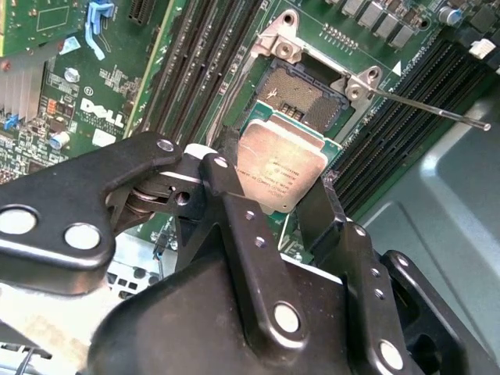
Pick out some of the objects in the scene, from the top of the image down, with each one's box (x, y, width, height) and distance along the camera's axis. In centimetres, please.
- black memory slot: [187, 0, 75, 143]; 16.8 cm
- green motherboard: [0, 0, 500, 262]; 16.9 cm
- blue plastic clip: [84, 0, 31, 60]; 15.1 cm
- black memory slot: [139, 1, 70, 130]; 16.0 cm
- black memory slot: [168, 1, 73, 138]; 16.3 cm
- cylindrical capacitor: [438, 6, 24, 21]; 14.8 cm
- white plastic connector: [469, 38, 26, 21]; 14.6 cm
- black memory slot: [344, 64, 133, 143]; 17.6 cm
- silver heatsink: [0, 64, 44, 57]; 17.0 cm
- cylindrical capacitor: [48, 132, 22, 18]; 18.9 cm

